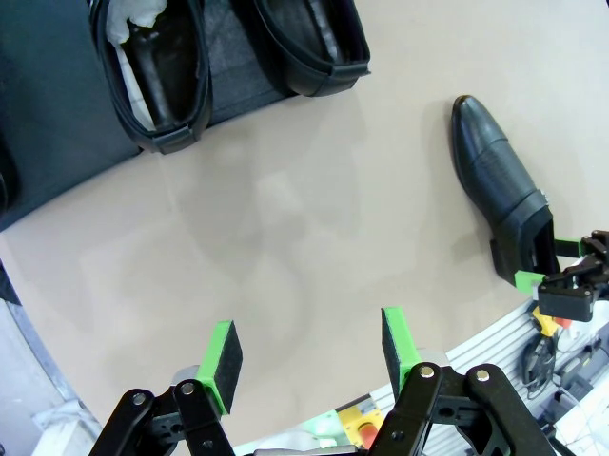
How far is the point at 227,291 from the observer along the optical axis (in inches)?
14.76

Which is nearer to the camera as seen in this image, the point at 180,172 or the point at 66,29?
the point at 66,29

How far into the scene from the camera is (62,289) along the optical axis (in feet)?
1.086

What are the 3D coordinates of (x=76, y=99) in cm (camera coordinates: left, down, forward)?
(20.0, -11.7, 23.6)

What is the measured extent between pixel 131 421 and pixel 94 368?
36.6 centimetres

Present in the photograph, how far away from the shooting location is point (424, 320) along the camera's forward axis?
43.9 centimetres

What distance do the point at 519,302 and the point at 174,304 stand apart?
50.4cm

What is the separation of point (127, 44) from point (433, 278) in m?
0.425

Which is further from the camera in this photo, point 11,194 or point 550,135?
point 550,135

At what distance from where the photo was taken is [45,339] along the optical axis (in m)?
0.334

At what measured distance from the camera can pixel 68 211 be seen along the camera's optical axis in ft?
1.047

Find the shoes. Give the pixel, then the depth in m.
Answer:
(157,66), 0.219 m

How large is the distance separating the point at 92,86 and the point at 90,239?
0.172 meters

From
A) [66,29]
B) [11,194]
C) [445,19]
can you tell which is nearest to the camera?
[66,29]

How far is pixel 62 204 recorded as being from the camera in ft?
1.036

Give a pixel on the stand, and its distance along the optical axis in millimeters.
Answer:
(48, 124), 235 millimeters

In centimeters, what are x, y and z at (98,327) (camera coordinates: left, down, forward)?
(24.9, 11.1, 34.9)

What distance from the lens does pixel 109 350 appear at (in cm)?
35.6

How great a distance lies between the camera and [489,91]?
0.398 metres
